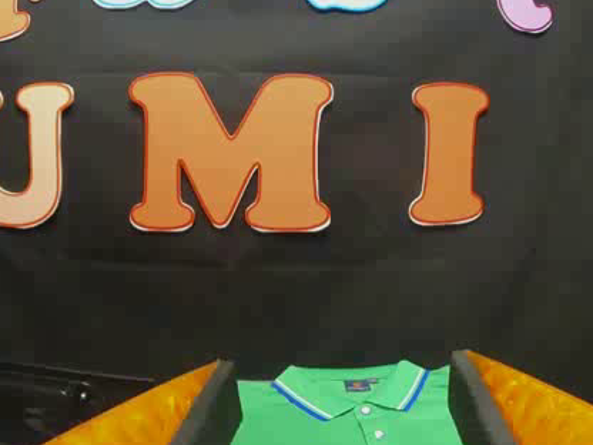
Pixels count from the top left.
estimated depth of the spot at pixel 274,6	31 inches
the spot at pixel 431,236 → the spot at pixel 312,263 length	9 inches
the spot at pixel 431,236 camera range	35 inches
